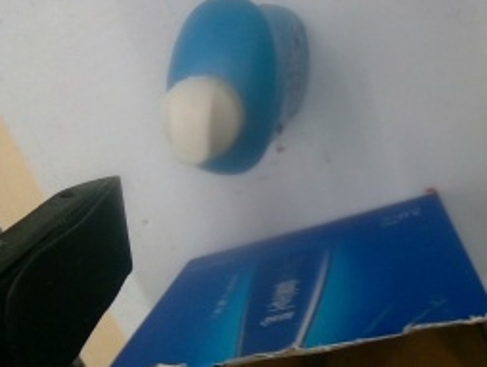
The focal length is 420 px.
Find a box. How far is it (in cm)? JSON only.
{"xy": [342, 306], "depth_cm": 25.3}
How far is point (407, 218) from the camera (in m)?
0.333
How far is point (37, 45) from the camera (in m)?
0.370
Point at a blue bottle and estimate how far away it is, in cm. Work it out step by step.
Pixel: (238, 68)
Opposite edges: (219, 171), (252, 3)
Apparent size = sqrt((252 - 219)^2 + (171 - 3)^2) = 171 px
True size: about 7.9 cm
Depth = focal length * true size / apparent size = 420 * 7.9 / 171 = 19.4 cm
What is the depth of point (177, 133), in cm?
16.2
